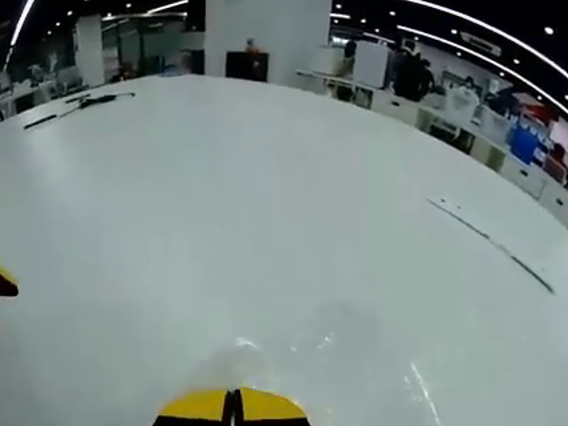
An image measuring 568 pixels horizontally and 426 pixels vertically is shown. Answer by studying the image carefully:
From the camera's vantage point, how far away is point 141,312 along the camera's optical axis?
0.172 m

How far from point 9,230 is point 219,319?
11.02 inches

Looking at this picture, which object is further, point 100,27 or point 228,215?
point 100,27

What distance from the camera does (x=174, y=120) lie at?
0.572 meters

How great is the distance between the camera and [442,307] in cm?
22.4

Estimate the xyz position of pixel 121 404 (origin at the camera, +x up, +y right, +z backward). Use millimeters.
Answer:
(-111, -91, -113)

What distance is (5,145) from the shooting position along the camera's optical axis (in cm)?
44.5

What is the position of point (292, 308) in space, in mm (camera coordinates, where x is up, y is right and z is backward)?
(-71, 8, -200)

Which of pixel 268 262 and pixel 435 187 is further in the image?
pixel 435 187

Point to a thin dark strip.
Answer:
(530, 270)

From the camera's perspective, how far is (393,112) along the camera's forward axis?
2011 millimetres

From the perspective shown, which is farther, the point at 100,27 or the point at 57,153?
the point at 100,27

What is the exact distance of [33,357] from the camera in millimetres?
114

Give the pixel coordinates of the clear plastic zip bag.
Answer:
(376, 369)

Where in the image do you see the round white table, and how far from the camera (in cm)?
(203, 205), 29.7 cm

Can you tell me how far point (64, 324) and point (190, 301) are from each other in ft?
0.332

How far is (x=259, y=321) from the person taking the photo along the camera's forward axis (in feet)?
0.609

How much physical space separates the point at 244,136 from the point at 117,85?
1.109 meters

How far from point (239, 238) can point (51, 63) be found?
18.731ft

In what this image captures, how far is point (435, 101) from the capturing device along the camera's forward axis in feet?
6.497
